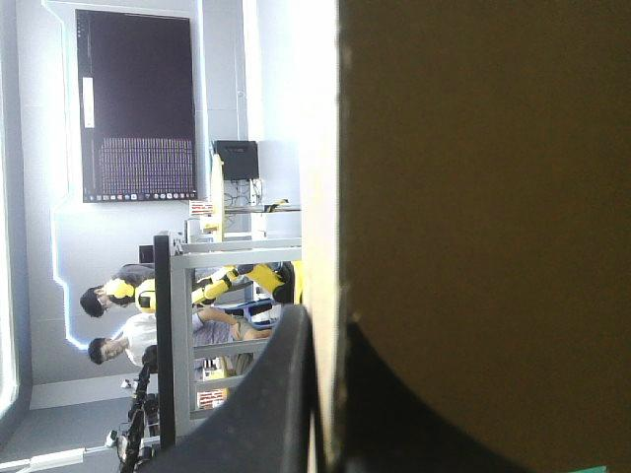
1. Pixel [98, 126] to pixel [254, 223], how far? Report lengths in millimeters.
Approx. 2061 mm.
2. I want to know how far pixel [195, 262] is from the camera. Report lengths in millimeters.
Approx. 1642 mm.
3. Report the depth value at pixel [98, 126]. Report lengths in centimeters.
Approx. 552.5 cm.
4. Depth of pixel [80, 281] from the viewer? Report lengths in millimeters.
Approx. 5634 mm.
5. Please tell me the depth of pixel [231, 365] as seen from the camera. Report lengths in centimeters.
Approx. 360.0 cm.
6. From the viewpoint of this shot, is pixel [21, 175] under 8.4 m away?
Yes.
